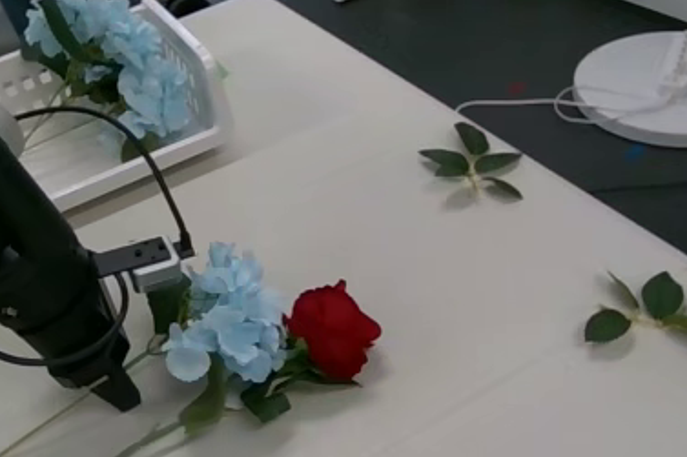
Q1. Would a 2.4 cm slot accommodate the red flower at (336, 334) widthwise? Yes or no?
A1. No.

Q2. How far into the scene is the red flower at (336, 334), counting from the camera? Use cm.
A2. ~58.0 cm.

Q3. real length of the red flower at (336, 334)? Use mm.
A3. ~79 mm.

